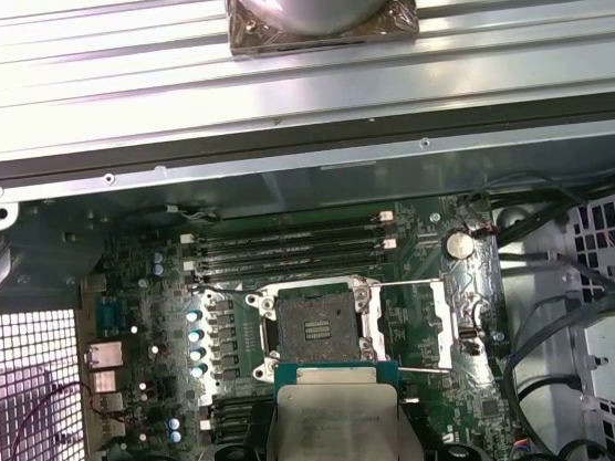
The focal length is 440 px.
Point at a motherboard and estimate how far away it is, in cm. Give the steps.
Location: (205, 302)
Opposite edges: (88, 342), (506, 328)
Span in pixels = sqrt((506 - 88)^2 + (342 - 328)^2) = 418 px
Actual span ≈ 30.4 cm
Depth = focal length * actual span / span in pixels = 440 * 30.4 / 418 = 32.0 cm
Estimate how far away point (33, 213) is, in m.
0.22
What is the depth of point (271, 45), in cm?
36.4
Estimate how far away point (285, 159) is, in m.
0.19
